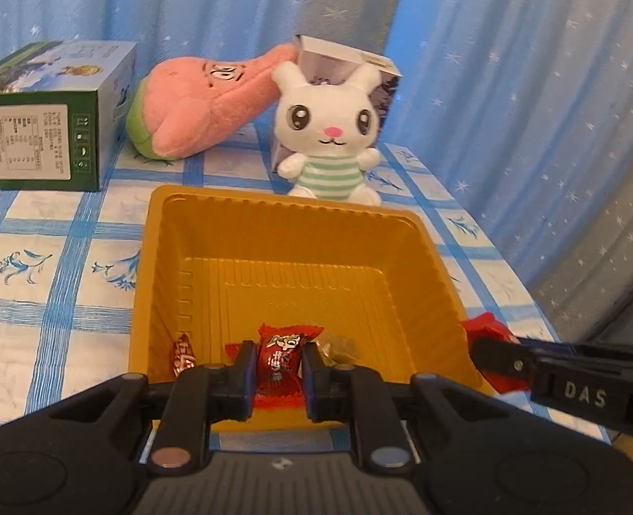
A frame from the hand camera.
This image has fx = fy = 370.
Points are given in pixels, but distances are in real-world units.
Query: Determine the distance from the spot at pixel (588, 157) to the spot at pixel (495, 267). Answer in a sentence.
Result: The actual distance between the spot at pixel (588, 157) and the spot at pixel (495, 267) is close to 57.1 cm.
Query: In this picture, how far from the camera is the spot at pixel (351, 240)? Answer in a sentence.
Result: Judging by eye, the spot at pixel (351, 240) is 38.5 cm from the camera.
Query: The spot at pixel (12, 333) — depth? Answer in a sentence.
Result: The spot at pixel (12, 333) appears at a camera distance of 22.9 cm.
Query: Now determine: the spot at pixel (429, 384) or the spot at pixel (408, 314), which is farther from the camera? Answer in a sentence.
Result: Comparing how far the spot at pixel (429, 384) and the spot at pixel (408, 314) are from the camera, the farther is the spot at pixel (408, 314).
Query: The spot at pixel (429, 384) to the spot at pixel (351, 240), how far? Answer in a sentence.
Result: A straight line from the spot at pixel (429, 384) to the spot at pixel (351, 240) would be 29.9 cm long.
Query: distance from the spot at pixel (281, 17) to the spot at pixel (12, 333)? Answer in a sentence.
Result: The spot at pixel (281, 17) and the spot at pixel (12, 333) are 63.7 cm apart.
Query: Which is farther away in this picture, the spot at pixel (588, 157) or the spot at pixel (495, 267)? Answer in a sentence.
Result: Ranking the spot at pixel (588, 157) and the spot at pixel (495, 267) by depth, the farther comes out as the spot at pixel (588, 157).
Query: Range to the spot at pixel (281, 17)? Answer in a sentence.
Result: The spot at pixel (281, 17) lies at roughly 57.7 cm from the camera.
